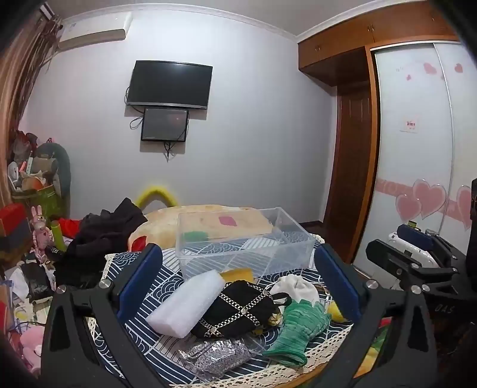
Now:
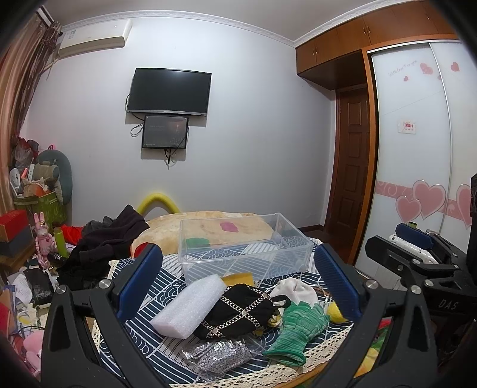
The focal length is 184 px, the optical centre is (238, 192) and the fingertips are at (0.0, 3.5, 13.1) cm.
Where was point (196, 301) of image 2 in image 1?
[194, 298]
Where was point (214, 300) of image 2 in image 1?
[212, 298]
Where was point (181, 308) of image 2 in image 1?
[178, 306]
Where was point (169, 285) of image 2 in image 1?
[166, 281]
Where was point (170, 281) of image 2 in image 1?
[167, 276]
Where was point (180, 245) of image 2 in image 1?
[178, 239]
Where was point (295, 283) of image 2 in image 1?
[296, 280]
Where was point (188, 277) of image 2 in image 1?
[185, 272]
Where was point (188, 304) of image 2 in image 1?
[186, 301]
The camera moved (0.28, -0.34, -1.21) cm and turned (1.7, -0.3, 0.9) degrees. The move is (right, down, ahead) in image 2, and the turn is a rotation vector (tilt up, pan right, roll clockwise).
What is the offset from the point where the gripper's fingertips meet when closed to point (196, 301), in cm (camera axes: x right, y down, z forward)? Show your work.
In image 1: (194, 298)
Lens distortion: too large to triangulate
Estimated depth ~ 20.8 cm
Right of the camera ~ -5.6 cm
Down from the camera ~ 14.3 cm
From the fingertips = (right, down, depth) - fingertips = (-5.6, 14.3, 20.8) - (0.0, 3.5, 13.1) = (-5.6, 10.8, 7.7) cm
Is that point where the fingertips would close? no
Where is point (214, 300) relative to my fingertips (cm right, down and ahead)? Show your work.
In image 1: (212, 298)
Lens distortion: too large to triangulate
Estimated depth ~ 22.1 cm
Right of the camera ~ -3.4 cm
Down from the camera ~ 14.9 cm
From the fingertips = (right, down, depth) - fingertips = (-3.4, 14.9, 22.1) - (0.0, 3.5, 13.1) = (-3.4, 11.4, 9.0) cm
Is that point where the fingertips would close? no
